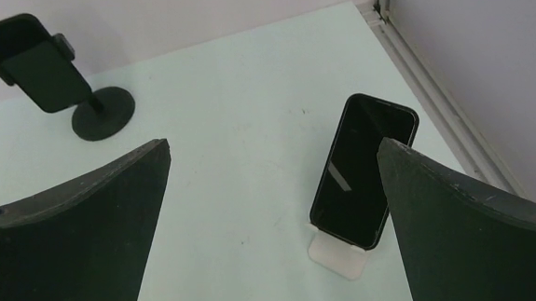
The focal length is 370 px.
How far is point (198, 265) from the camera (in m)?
0.456
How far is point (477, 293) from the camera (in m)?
0.077
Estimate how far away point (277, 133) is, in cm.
56.2
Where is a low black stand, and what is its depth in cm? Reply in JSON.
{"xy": [106, 113], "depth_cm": 62.5}
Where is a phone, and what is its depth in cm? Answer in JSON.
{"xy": [349, 210], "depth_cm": 37.2}
